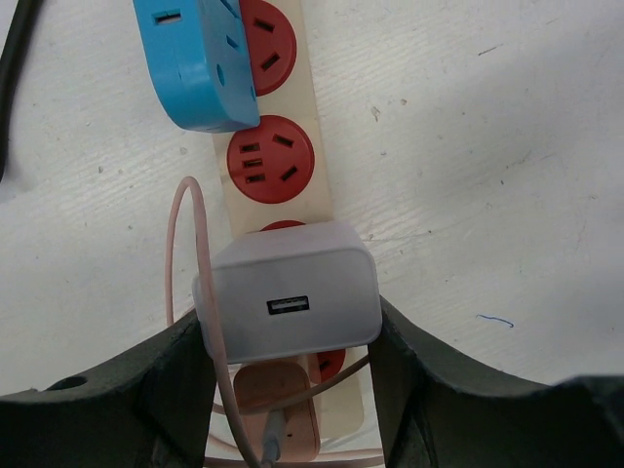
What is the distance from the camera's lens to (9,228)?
18.8cm

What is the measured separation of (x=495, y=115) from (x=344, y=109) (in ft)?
0.26

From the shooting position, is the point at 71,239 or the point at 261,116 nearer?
the point at 261,116

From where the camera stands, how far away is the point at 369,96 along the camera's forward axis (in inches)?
7.39

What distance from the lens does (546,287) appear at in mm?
215

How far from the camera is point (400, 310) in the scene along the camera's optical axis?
21.2 cm

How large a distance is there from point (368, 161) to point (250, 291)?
0.11 m

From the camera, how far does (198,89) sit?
4.00 inches

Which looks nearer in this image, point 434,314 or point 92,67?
point 92,67

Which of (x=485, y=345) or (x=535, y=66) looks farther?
(x=485, y=345)

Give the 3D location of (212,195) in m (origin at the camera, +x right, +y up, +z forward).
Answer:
(-0.054, 0.021, 0.192)

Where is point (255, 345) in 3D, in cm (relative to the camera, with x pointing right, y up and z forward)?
(-1.8, -3.2, 11.2)

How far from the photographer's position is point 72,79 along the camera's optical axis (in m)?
0.18

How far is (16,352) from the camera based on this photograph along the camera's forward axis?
0.661 ft

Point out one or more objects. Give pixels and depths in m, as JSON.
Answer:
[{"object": "cream power strip", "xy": [314, 108], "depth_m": 0.158}, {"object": "pink plug", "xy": [279, 418], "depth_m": 0.134}, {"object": "blue adapter", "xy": [200, 58], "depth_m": 0.099}, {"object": "table", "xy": [487, 145], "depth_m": 0.197}, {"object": "white plug", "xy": [292, 292], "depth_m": 0.109}]

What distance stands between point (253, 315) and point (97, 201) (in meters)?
0.13

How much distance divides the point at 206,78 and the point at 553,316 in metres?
0.22

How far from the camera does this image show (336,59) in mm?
183
